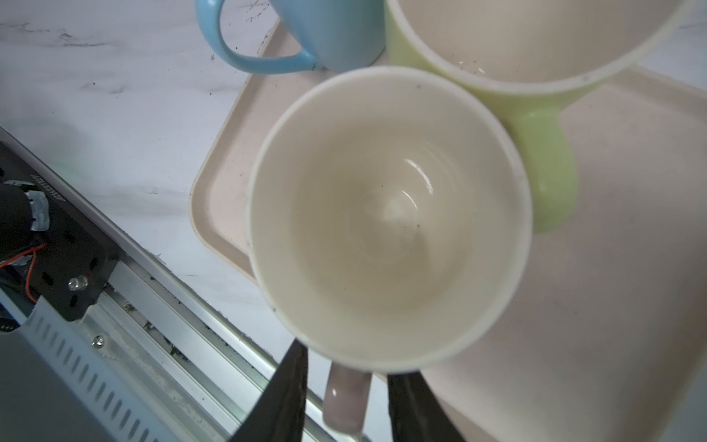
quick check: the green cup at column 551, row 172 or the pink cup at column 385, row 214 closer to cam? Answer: The green cup
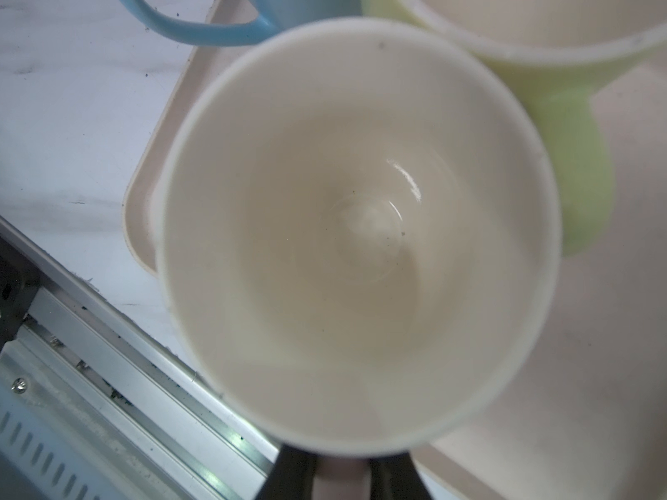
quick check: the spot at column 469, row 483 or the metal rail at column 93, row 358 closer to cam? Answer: The spot at column 469, row 483
